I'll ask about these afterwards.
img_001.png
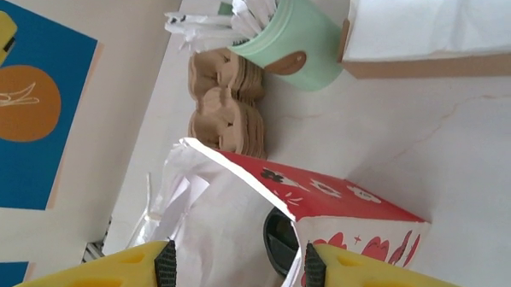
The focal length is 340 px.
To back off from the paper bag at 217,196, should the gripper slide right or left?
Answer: Right
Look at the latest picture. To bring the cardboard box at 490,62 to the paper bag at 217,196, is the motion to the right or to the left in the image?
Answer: Left
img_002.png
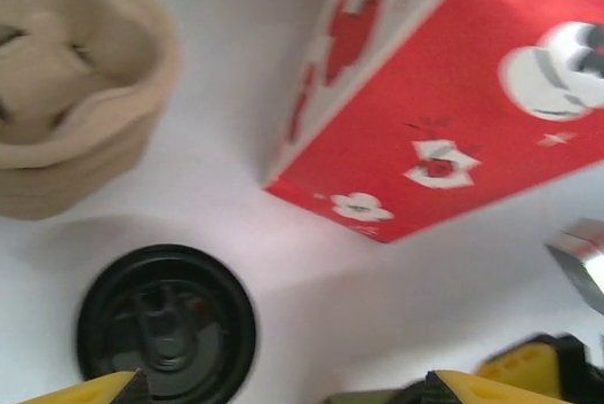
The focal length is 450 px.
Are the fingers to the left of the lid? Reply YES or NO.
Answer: NO
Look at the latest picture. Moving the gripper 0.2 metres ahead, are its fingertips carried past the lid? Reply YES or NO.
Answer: YES
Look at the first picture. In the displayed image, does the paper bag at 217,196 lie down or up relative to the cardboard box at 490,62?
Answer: Down
